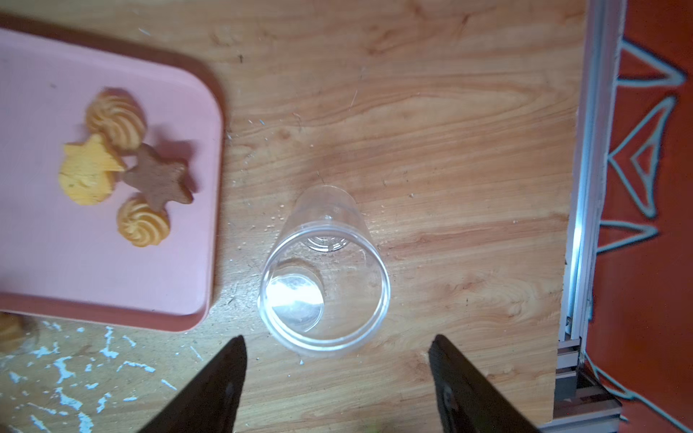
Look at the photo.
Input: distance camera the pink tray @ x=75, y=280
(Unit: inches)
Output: 9.0in.
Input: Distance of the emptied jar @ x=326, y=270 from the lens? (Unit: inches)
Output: 9.4in.
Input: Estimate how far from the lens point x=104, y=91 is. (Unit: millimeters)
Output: 190mm.
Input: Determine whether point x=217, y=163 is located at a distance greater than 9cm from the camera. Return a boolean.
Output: True
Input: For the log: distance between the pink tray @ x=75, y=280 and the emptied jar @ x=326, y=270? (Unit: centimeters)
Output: 23.7cm.
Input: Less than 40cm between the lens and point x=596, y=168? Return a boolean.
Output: True
